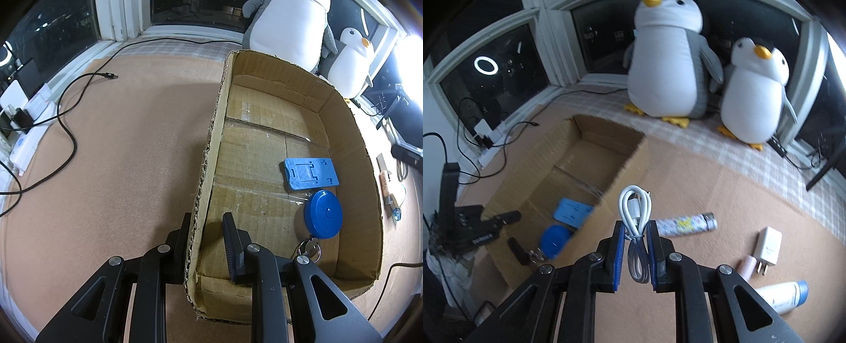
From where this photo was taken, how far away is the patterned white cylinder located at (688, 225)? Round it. 19 cm
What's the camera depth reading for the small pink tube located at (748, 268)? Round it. 14 cm
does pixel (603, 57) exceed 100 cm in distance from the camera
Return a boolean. False
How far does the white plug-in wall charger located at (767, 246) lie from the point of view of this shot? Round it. 15 cm
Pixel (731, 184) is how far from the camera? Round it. 23 cm
